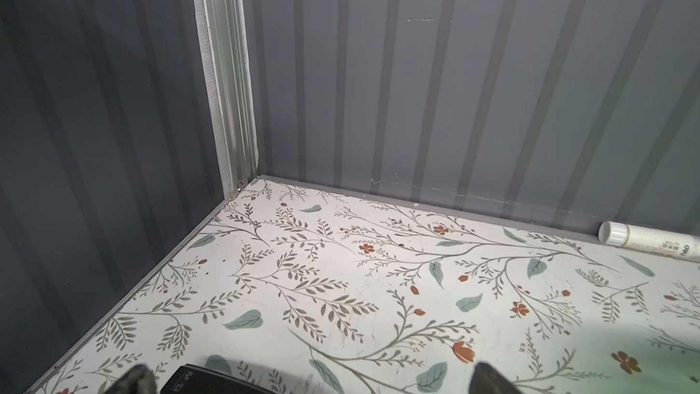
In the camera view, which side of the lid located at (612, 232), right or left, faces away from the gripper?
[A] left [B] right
[B]
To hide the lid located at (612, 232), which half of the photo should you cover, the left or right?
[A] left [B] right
[B]
